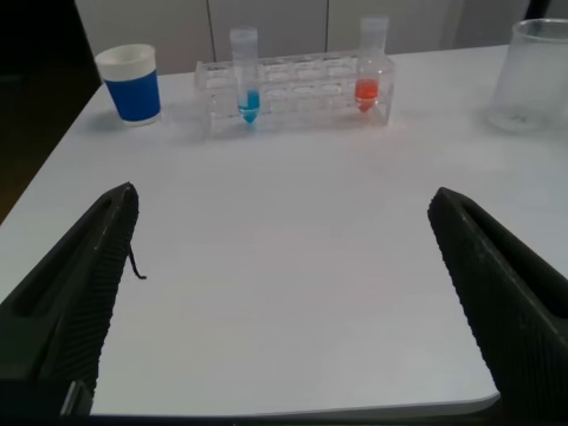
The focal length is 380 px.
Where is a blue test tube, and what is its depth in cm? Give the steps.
Pixel: (245, 33)
Endpoints: (243, 27), (247, 120)
Span in the image = sqrt((247 - 243)^2 + (120 - 27)^2) = 93 px
Actual span: about 10.7 cm
Depth = focal length * actual span / span in the image = 380 * 10.7 / 93 = 43.7 cm
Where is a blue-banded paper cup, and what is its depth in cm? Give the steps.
Pixel: (127, 66)
Endpoints: (123, 45), (131, 124)
Span in the image = sqrt((131 - 123)^2 + (124 - 45)^2) = 79 px
Actual span: about 10.8 cm
Depth = focal length * actual span / span in the image = 380 * 10.8 / 79 = 51.9 cm
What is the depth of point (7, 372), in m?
0.062
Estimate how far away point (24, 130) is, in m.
2.364
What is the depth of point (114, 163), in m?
0.468
